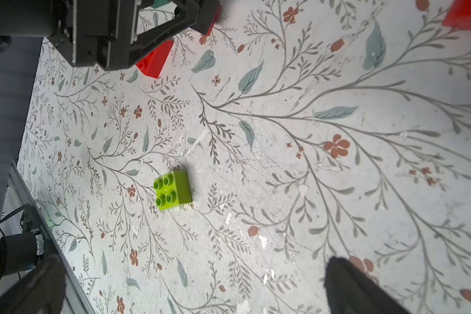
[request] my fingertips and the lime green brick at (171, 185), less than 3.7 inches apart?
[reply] Nope.
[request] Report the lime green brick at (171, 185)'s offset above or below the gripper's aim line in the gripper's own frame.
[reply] Down: 3.6 inches.
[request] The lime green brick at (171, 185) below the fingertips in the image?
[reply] Nope.
